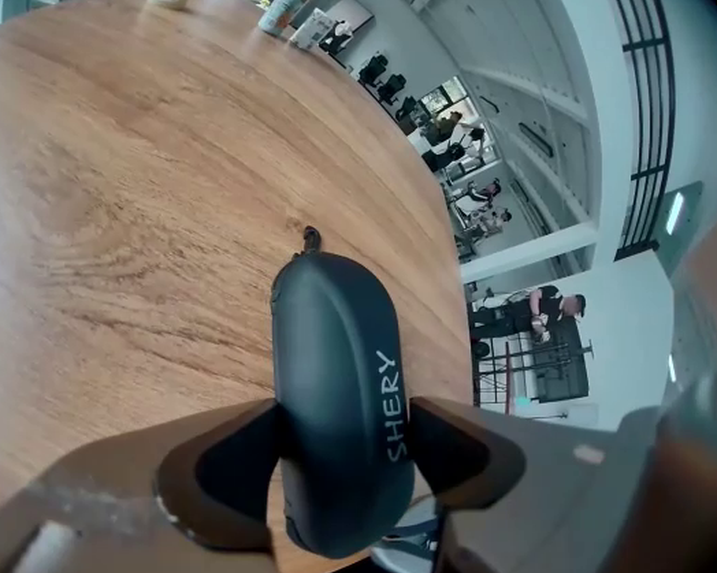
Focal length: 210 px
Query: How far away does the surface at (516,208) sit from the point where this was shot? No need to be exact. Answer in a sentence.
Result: The distance from the camera to the surface at (516,208) comes out to 376 centimetres.
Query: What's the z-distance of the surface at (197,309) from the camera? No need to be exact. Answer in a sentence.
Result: The surface at (197,309) has a depth from the camera of 9 centimetres.
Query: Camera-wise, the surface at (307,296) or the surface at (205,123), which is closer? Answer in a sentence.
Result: Between the surface at (307,296) and the surface at (205,123), the one that comes first in depth is the surface at (307,296).
